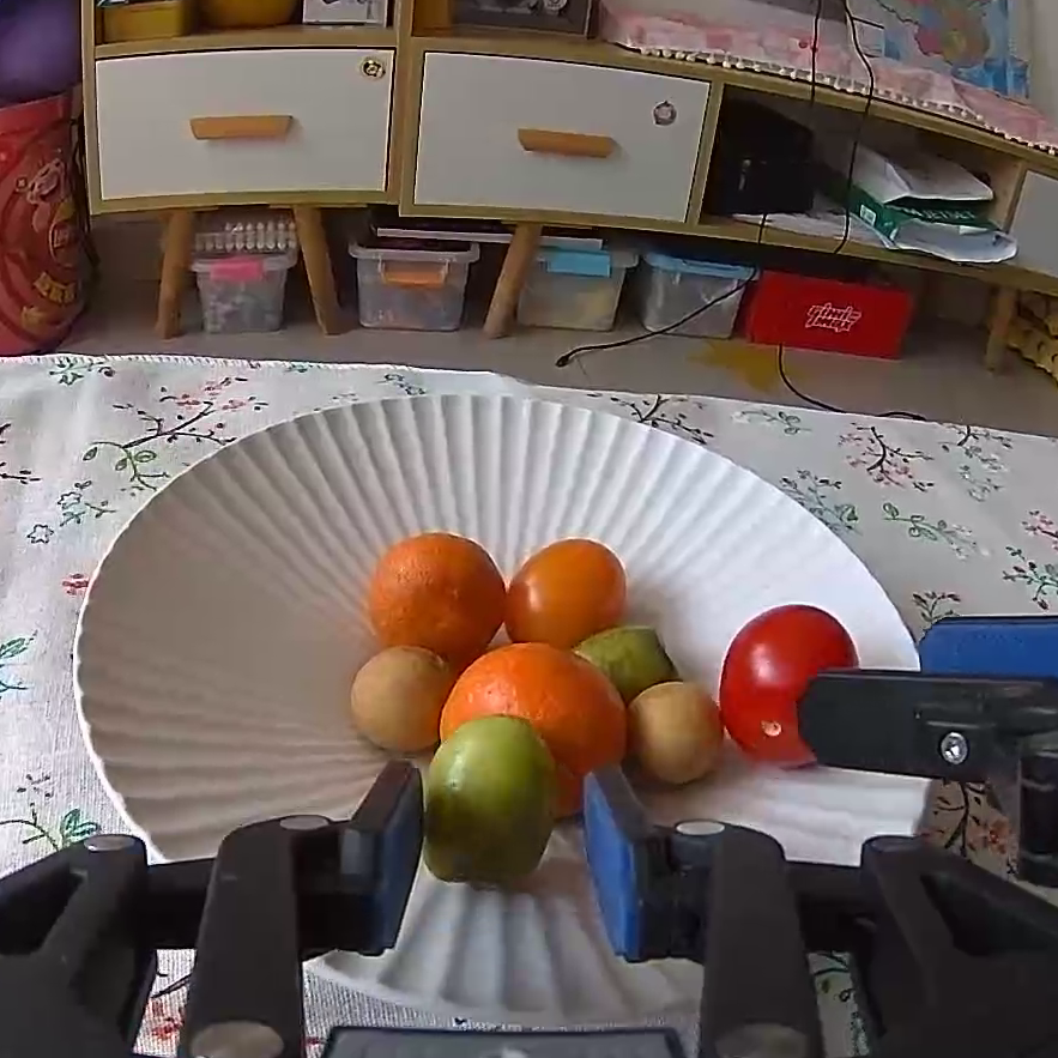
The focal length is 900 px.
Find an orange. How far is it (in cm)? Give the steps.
Location: (433, 591)
Opposite edges: (371, 577), (502, 612)
Size in the image = sqrt((502 - 371)^2 + (612 - 577)^2) = 136 px
Real size: about 3.5 cm
Depth = focal length * real size / size in the image = 900 * 3.5 / 136 = 23.2 cm
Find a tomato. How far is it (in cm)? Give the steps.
Location: (772, 661)
Opposite edges: (750, 755), (814, 606)
Size in the image = sqrt((814 - 750)^2 + (755 - 606)^2) = 162 px
Real size: about 3.6 cm
Depth = focal length * real size / size in the image = 900 * 3.6 / 162 = 20.0 cm
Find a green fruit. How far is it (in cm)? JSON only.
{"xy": [493, 780], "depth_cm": 15.7}
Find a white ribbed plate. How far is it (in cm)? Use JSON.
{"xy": [227, 640], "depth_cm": 21.9}
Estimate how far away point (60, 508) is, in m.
0.288
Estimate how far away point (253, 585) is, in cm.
23.6
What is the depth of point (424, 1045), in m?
0.060
